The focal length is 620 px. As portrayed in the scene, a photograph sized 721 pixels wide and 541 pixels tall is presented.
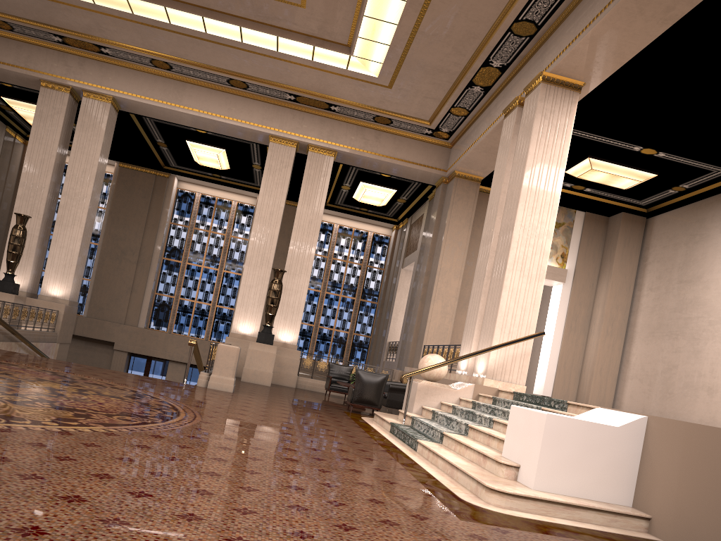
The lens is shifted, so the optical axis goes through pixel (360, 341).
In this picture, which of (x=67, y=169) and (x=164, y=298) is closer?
(x=67, y=169)

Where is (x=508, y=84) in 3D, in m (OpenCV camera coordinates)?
(3.01, -5.24, 12.67)

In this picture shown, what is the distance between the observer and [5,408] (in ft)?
16.8

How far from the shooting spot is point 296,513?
3.59 meters

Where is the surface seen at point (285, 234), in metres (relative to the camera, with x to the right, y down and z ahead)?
(-2.77, -3.95, 22.95)

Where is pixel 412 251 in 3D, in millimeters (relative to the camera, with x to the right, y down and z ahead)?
(1727, -2958, 20418)

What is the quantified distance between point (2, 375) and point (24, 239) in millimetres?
8348

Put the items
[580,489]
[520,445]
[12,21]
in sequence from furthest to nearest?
[12,21], [520,445], [580,489]

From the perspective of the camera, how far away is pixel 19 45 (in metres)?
15.3

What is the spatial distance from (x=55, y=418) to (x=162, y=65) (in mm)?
12919

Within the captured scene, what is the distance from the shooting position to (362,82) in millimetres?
14333

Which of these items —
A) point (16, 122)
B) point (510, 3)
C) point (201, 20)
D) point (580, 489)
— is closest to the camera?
point (580, 489)

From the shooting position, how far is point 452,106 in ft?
47.5

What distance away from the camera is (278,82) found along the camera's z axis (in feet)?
49.9

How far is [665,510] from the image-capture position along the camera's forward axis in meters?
4.99

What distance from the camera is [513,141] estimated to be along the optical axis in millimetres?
11511

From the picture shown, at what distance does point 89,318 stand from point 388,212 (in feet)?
36.7

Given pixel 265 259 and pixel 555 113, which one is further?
pixel 265 259

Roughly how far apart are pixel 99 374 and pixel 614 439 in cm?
743

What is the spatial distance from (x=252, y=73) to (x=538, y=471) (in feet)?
42.6

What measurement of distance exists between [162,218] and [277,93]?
28.3 feet

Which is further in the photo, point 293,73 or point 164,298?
point 164,298

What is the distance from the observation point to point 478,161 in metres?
15.2
